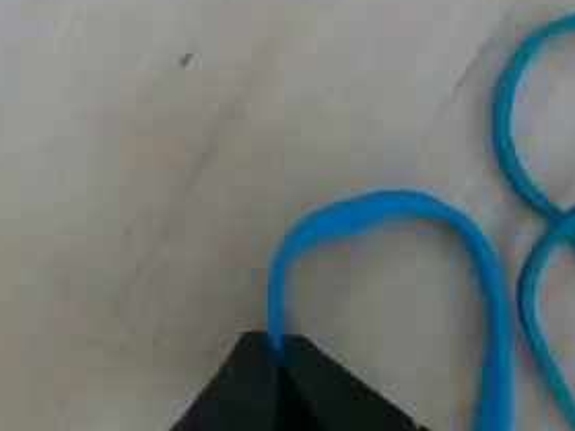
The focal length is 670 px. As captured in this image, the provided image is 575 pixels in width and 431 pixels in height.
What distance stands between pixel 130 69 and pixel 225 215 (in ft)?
0.08

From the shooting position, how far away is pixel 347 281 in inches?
3.90

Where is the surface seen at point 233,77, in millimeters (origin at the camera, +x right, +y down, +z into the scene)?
(-8, -19, 94)

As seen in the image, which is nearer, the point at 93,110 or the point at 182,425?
the point at 182,425

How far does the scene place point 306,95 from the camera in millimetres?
96

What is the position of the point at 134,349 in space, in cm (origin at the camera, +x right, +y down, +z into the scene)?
(-2.3, 2.0, 9.7)

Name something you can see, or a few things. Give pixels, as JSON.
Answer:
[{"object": "blue rubber band", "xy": [479, 316]}]

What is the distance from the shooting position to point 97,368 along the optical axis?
0.317ft

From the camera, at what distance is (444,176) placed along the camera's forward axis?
9.9 centimetres

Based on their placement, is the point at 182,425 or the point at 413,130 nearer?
the point at 182,425

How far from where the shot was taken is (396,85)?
97 mm

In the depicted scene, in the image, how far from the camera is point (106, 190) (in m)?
0.09

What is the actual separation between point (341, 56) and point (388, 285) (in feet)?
0.11

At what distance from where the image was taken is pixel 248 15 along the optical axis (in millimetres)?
94

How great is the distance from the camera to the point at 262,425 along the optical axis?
7.2cm

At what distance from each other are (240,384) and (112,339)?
23 millimetres

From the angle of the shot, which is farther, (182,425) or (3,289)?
(3,289)

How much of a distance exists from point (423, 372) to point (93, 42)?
68 mm
